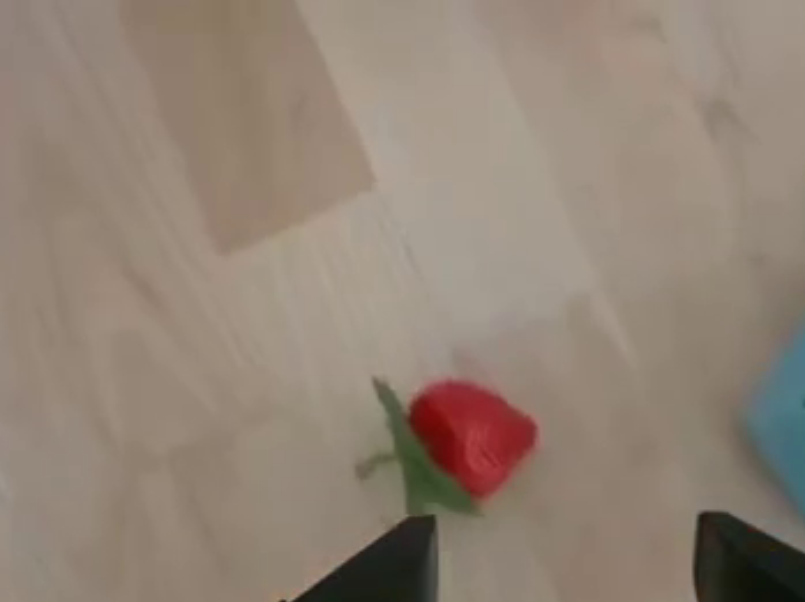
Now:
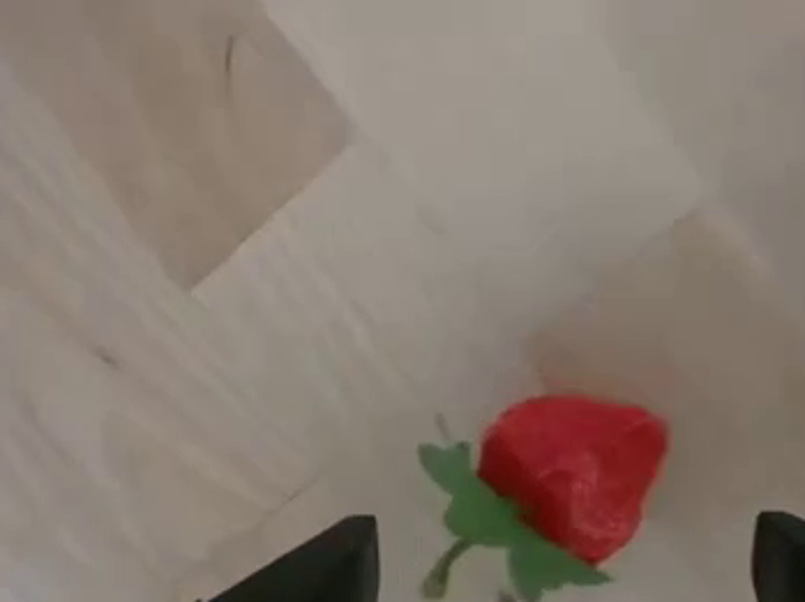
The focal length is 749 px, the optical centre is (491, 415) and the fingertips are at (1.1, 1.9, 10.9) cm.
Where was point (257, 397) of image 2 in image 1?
[251, 346]
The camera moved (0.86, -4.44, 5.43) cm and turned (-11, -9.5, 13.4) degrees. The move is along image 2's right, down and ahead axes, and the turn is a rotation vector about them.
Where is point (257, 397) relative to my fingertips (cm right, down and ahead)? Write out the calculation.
In image 1: (251, 346)
Lens distortion: small
Without the rotation = (251, 346) rotated by (11, 9.5, -13.4) degrees = (351, 247)
Shift in y = 247 − 397 = -150 px
Pixels from centre = 247 − 415 = -168 px
Depth = (focal length × move down − pixels from centre × move ahead) / shift = (749 × (-4.44) − (-168) × 5.43) / (-150) = (-3325.56 − (-912.24)) / (-150) = -2413.32 / (-150) = 16.1 cm
Right of the camera = (x − centre x) × depth / focal length = (257 − 491) × 16.1 / 749 = -5.0 cm
Down from the camera = (y − centre y) × depth / focal length = (397 − 415) × 16.1 / 749 = -0.4 cm
From the fingertips = (right, down, depth) − fingertips = (-5.0, -0.4, 16.1) − (1.1, 1.9, 10.9) = (-6.1, -2.3, 5.2) cm
Would closing now pinch that exact spot? no
